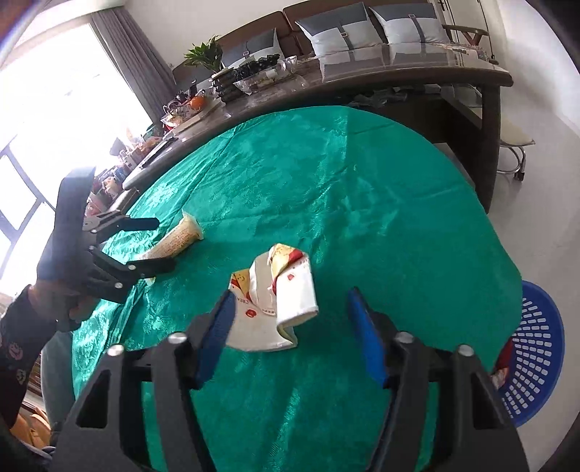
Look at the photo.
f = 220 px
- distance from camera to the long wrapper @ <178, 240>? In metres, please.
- 0.230 metres or so.
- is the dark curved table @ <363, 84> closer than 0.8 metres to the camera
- Yes
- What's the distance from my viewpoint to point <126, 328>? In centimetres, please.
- Looks like 19.7 centimetres.
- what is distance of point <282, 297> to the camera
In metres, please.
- Depth: 0.116 metres.
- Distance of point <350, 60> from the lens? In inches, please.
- About 51.2 inches from the camera.
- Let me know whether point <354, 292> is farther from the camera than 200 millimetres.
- No
